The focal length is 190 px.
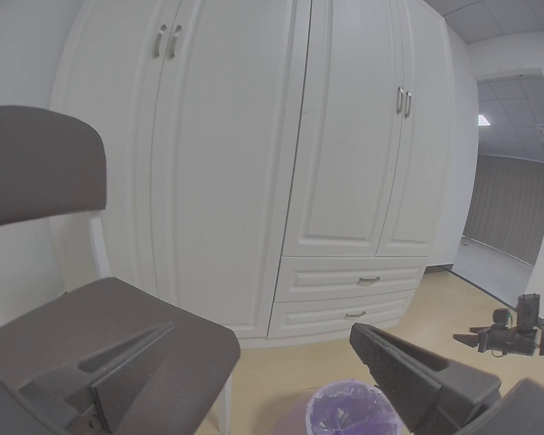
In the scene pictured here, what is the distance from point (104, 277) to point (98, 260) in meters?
0.044

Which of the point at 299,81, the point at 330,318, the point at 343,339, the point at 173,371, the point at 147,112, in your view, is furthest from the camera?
the point at 343,339

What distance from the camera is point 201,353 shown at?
0.731ft

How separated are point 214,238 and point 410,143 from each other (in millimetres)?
790

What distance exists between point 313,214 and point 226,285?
36.4cm

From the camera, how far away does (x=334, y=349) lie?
732 mm

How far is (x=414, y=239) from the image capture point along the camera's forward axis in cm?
74.3

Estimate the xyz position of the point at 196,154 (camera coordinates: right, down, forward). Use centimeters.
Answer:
(-19.9, -17.1, 48.0)

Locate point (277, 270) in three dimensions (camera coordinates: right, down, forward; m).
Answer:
(0.018, 0.173, 0.615)

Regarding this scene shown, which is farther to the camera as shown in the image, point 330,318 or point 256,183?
point 330,318

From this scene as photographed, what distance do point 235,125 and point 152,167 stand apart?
25.0 cm

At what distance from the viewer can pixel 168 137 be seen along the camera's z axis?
450 mm

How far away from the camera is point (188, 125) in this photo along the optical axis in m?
0.456

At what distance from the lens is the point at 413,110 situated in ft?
1.962

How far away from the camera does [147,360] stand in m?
0.058

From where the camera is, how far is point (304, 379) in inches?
22.50

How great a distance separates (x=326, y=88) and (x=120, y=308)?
753 millimetres

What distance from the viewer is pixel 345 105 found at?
539mm

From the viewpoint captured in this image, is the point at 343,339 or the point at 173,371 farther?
the point at 343,339

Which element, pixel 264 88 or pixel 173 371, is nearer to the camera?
pixel 173 371

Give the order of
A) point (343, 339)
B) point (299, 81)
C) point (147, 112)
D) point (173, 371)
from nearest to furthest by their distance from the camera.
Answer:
point (173, 371), point (147, 112), point (299, 81), point (343, 339)

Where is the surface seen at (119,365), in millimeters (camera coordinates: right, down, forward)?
(-53, 51, 43)

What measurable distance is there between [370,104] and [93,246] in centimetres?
89.5
